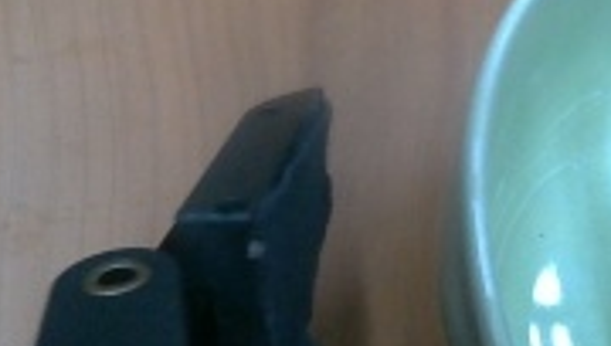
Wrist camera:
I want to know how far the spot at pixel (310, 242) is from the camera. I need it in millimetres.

90 millimetres

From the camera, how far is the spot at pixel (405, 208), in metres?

0.150 metres

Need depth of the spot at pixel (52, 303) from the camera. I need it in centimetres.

7.1 centimetres

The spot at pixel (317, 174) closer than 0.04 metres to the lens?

no

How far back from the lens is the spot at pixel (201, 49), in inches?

6.2 inches

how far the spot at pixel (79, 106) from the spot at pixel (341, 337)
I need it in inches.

2.6 inches

